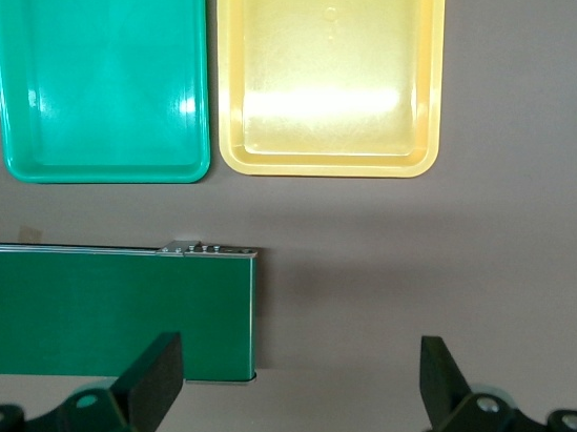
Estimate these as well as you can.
Query: Where do I need to move, side to side and up and down, to be pointing at the yellow tray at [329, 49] in centimeters? Round it.
Result: right: 1, up: 20
Query: how much further forward from the jaw tips to the dark-green conveyor belt
[centimeters] Round it. Just the number.
Result: 30
Query: Do we move right or left to line up with the dark-green conveyor belt?
Result: left
Query: How far ahead, along the approach direction, is the yellow tray from the gripper fingers in centimeters? Round it. Just the number.
Result: 36
